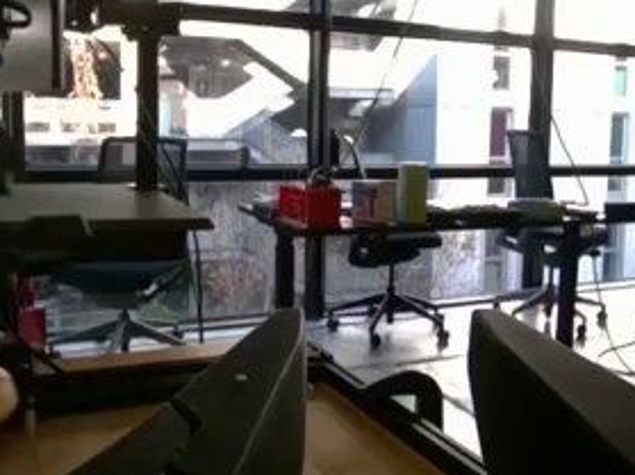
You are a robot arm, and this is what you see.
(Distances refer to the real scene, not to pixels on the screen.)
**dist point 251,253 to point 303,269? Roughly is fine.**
0.3 m.

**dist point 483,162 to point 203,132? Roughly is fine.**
1.7 m.

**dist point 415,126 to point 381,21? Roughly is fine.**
0.6 m.

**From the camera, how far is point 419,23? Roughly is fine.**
4.2 m.

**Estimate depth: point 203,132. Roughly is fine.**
3.7 m.

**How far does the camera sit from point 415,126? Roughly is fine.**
4.2 m.

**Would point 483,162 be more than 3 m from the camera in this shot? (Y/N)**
Y.

